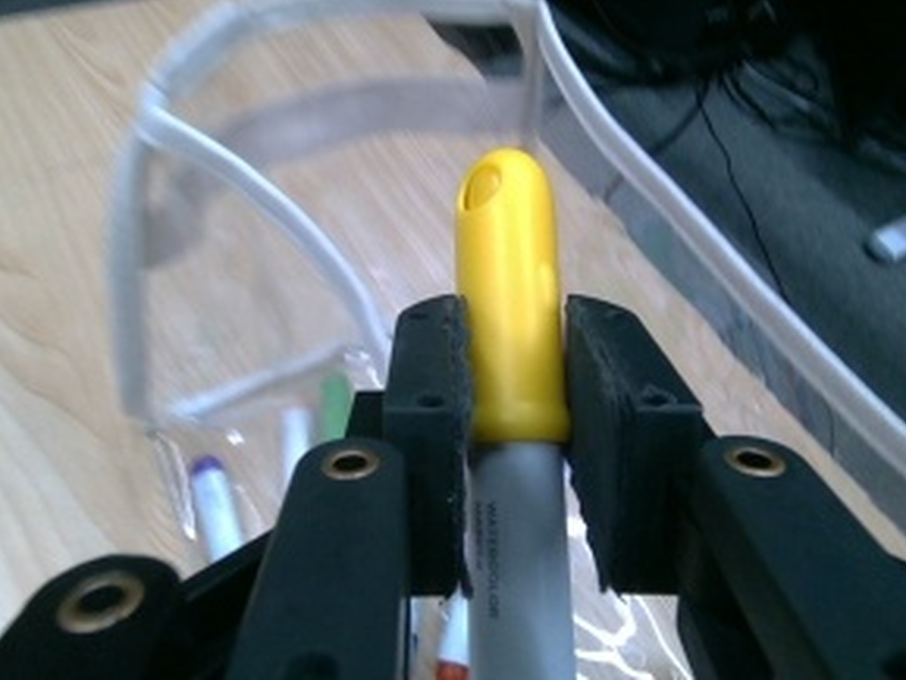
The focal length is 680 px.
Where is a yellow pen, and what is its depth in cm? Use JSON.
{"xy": [518, 612], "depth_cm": 8.7}
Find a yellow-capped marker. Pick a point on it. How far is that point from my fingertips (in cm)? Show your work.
Where the fingertips would meet: pixel (510, 344), depth ~ 11.2 cm
Yellow-capped marker: pixel (506, 202), depth ~ 12.2 cm
Ahead = object depth - fingertip depth = 12.2 - 11.2 = 1.0 cm
Right of the fingertips ~ 0.0 cm
Down from the fingertips ~ -2.5 cm
Straight-line distance = sqrt(ahead**2 + right**2 + down**2) = sqrt(1.0**2 + 0.0**2 + (-2.5)**2) = 2.7 cm
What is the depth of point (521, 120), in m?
0.276
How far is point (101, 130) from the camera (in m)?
0.430
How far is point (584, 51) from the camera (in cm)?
169.3
